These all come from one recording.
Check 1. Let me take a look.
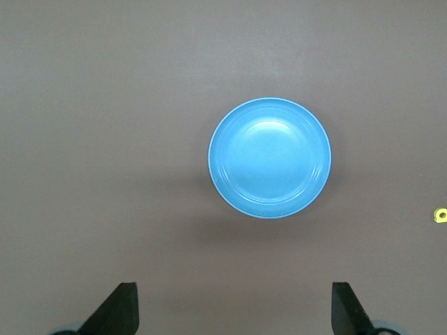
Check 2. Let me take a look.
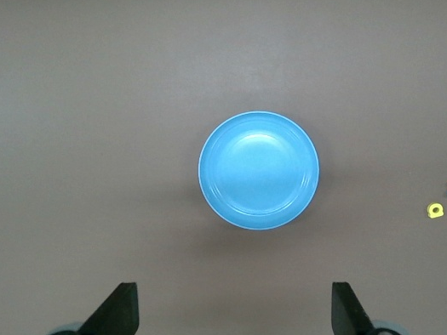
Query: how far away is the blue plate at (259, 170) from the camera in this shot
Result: 56.2 cm
